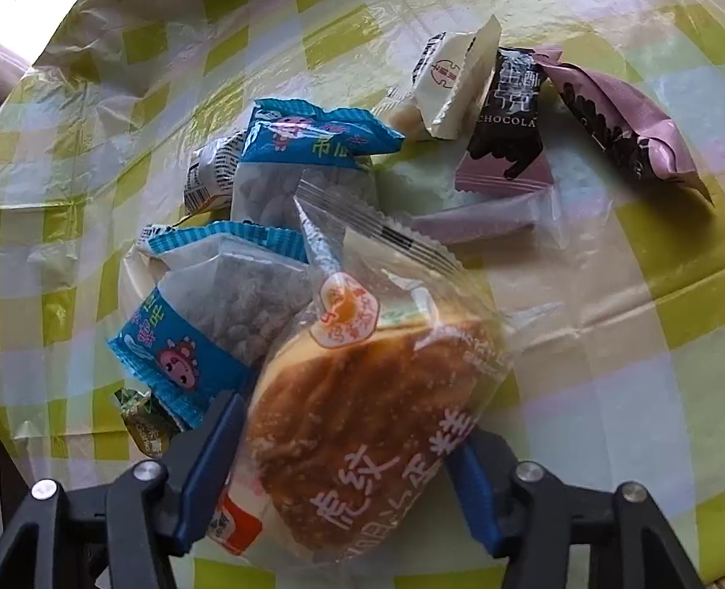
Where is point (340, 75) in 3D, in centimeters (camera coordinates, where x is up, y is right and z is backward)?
(13.4, -1.2, -20.4)

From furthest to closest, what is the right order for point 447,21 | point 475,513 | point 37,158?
point 37,158
point 447,21
point 475,513

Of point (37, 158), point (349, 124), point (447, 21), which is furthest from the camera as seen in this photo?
point (37, 158)

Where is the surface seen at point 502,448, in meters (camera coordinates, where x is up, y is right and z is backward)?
(-0.039, 0.036, -0.087)

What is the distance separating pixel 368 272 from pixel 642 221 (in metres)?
0.106

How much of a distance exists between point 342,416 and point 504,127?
0.373 ft

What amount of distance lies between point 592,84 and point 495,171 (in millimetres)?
55

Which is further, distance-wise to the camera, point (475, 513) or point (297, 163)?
point (297, 163)

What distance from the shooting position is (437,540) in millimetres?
111

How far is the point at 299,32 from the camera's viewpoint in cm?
24.9

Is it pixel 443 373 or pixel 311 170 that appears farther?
pixel 311 170

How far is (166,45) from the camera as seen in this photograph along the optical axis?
344 millimetres

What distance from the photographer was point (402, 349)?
0.271 feet

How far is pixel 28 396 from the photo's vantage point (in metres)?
0.260

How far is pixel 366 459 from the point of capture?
84mm

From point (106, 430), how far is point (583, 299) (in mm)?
289

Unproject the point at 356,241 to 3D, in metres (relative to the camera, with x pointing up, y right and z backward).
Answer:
(0.014, -0.001, -0.102)

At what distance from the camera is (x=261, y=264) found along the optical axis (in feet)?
0.412

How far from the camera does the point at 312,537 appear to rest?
0.293 ft

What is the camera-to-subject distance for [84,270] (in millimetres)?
290

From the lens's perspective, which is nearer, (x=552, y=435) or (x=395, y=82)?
(x=552, y=435)

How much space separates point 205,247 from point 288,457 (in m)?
0.081

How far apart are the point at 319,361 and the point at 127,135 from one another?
404 mm
